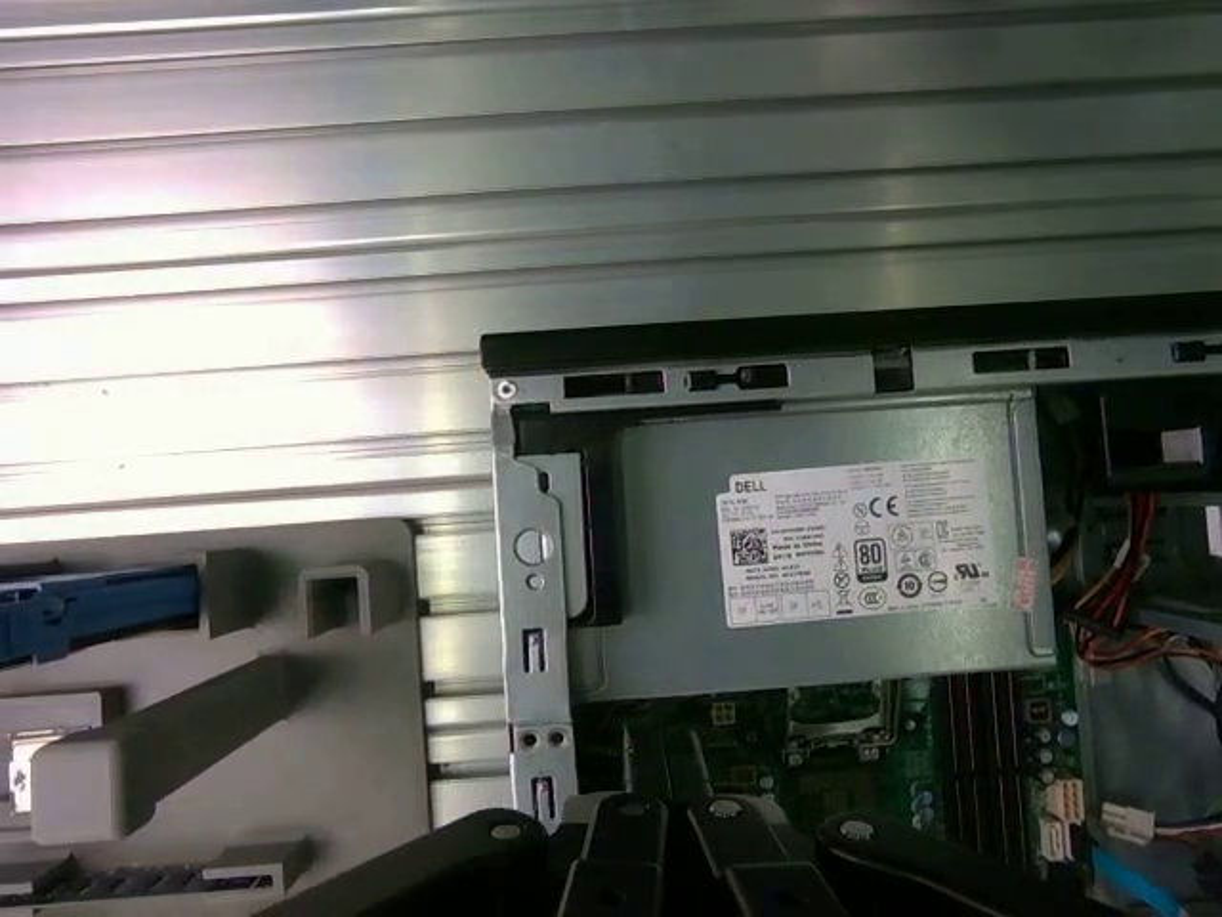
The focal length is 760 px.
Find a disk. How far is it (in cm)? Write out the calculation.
Pixel: (86, 608)
Opposite edges: (94, 574), (102, 639)
Apparent span = √((102 - 94)² + (639 - 574)²) = 65 px
Actual span ≈ 2.3 cm
Depth = focal length × actual span / apparent span = 760 × 2.3 / 65 = 26.9 cm
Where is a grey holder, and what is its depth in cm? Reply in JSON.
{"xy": [289, 726], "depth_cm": 35.9}
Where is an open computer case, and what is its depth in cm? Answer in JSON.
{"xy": [764, 352], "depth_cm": 20.4}
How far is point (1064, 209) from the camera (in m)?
0.382
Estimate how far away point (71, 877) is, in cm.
34.6
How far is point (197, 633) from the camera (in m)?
0.323
